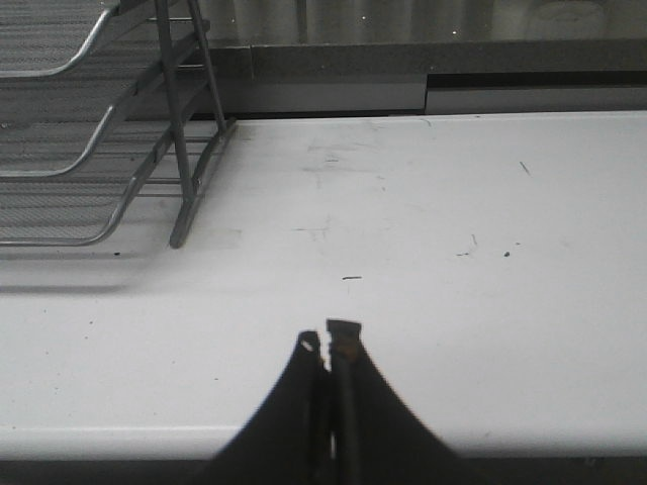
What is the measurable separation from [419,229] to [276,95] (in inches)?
12.38

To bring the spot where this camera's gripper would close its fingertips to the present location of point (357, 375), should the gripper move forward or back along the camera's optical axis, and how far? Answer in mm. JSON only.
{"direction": "back", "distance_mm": 26}

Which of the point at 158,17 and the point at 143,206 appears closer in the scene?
the point at 158,17

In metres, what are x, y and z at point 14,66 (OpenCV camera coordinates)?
(-0.205, -0.110, 0.336)

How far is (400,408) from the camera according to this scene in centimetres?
8.0

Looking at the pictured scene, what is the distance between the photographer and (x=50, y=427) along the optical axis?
283mm

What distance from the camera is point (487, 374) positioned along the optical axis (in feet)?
0.998

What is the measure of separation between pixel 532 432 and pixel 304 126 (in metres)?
0.471

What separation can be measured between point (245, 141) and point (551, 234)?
14.25 inches

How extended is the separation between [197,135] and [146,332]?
304 mm

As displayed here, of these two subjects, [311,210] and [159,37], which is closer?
[159,37]

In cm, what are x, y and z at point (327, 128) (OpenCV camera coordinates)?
(0.8, -13.2, 64.2)

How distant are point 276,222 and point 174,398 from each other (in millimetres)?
198

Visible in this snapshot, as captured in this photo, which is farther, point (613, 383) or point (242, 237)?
point (242, 237)

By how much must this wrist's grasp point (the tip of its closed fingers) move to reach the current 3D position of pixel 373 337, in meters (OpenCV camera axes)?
(0.032, 0.040, 0.216)

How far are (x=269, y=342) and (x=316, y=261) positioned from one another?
94mm

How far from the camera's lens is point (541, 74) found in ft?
2.081

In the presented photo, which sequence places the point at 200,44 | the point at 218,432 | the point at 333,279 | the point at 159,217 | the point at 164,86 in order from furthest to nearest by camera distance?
the point at 200,44 > the point at 159,217 > the point at 164,86 > the point at 333,279 > the point at 218,432

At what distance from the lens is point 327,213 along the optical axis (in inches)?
18.43

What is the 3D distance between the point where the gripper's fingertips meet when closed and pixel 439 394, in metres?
0.199

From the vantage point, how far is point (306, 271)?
0.395 meters

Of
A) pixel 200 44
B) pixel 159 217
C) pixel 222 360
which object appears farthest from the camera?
pixel 200 44

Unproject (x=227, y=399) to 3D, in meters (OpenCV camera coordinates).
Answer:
(-0.055, 0.100, 0.296)

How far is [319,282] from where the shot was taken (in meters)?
0.384

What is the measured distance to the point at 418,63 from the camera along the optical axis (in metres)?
0.620

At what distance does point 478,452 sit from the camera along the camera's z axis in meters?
0.270

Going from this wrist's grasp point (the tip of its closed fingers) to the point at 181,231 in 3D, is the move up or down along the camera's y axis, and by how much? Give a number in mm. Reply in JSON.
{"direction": "up", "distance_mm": 31}
